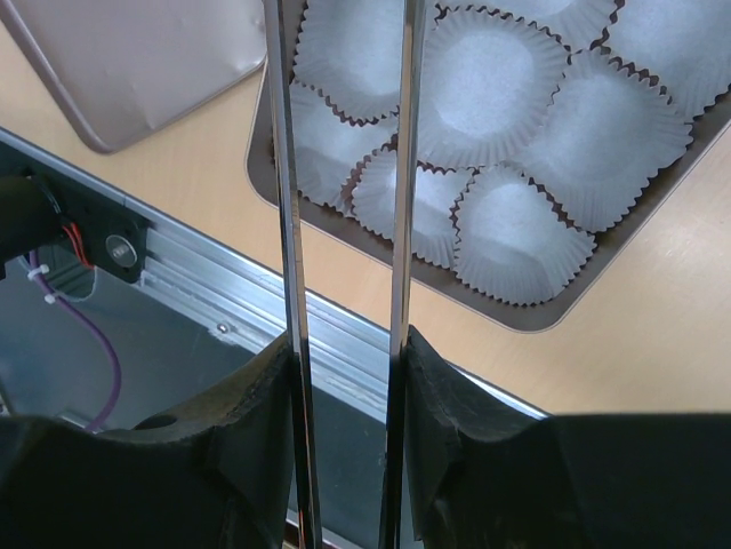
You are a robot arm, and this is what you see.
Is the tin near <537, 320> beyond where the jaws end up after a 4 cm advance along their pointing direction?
yes

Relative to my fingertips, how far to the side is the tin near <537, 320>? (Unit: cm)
It's 11 cm to the right.

